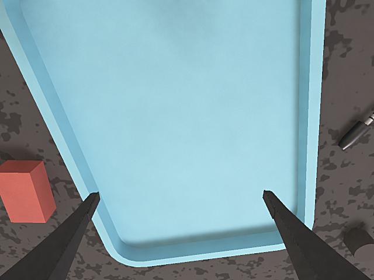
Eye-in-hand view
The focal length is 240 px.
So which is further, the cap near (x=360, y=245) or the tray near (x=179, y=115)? the cap
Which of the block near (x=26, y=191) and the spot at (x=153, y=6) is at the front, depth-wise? the spot at (x=153, y=6)
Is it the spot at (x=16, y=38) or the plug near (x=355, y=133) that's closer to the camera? the spot at (x=16, y=38)
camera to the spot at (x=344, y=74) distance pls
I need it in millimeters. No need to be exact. about 162 millimeters
